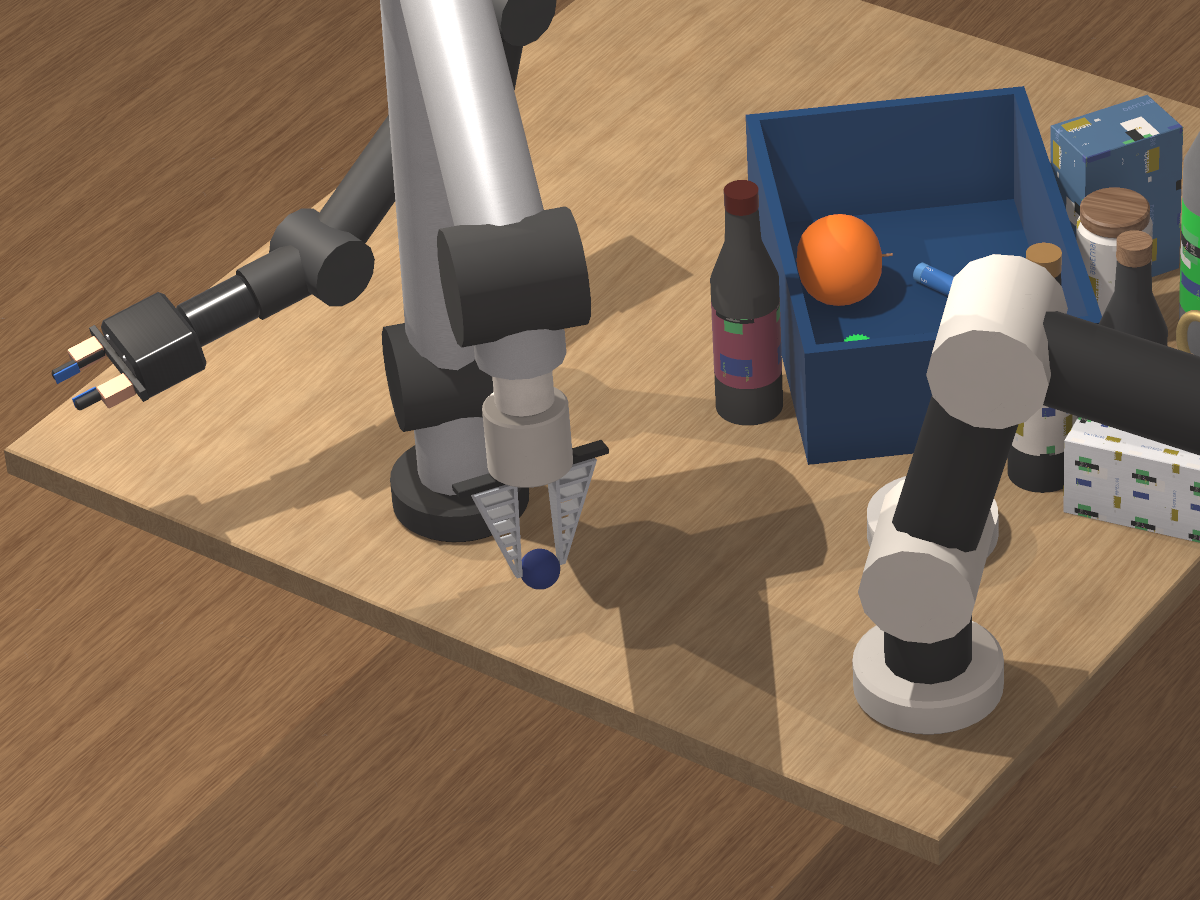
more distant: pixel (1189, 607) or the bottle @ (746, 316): Pixel (1189, 607).
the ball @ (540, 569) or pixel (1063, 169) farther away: Pixel (1063, 169).
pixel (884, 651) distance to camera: 3.81 m.
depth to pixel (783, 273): 4.12 m.
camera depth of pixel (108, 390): 3.89 m.
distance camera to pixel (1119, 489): 3.97 m.
